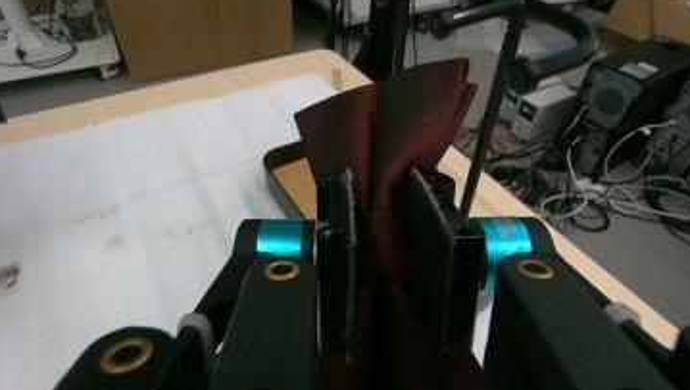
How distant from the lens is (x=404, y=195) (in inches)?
4.74

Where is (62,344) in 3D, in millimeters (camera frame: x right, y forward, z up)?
(-177, 258, -94)

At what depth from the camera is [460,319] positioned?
0.274 ft

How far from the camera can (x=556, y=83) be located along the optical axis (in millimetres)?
1592

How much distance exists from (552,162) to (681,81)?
1.440 feet

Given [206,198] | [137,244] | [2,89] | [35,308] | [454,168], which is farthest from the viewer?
[2,89]

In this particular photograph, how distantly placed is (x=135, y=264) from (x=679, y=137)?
1623mm

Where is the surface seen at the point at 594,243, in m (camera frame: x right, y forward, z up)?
(0.735, 1.237, -0.141)

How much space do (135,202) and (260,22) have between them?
1.680 m

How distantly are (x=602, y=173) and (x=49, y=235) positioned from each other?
1539 millimetres

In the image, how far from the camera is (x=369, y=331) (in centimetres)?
10.0

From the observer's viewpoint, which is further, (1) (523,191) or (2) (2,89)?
(2) (2,89)

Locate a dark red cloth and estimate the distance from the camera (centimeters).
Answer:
(393, 150), 12.2 centimeters

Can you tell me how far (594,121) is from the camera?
1.337 meters

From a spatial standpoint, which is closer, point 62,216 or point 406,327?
point 406,327

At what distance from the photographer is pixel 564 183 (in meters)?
1.364

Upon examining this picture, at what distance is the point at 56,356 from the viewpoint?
0.830ft

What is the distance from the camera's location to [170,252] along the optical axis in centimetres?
31.5
